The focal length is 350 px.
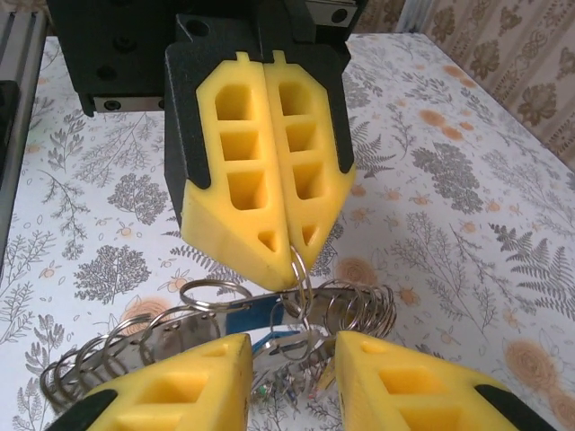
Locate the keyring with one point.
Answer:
(355, 310)

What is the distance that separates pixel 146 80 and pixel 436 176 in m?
0.415

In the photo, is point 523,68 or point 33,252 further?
point 523,68

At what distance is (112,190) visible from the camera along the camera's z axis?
371mm

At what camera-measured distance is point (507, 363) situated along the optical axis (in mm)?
312

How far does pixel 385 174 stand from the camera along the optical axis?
1.462 feet

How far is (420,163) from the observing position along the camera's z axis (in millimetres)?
470

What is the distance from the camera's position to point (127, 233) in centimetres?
34.1

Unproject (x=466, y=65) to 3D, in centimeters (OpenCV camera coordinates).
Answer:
(35.1, -29.6, 69.0)

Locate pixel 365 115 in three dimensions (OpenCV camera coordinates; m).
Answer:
(0.112, -0.149, 0.522)

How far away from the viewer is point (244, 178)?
0.313ft

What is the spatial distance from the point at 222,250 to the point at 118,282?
0.251 m

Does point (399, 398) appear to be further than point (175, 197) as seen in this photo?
No

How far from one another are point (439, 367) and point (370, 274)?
0.287 metres

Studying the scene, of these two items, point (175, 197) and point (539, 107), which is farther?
point (539, 107)

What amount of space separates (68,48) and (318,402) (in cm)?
27.3

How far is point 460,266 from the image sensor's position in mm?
372

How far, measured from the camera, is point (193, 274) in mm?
324
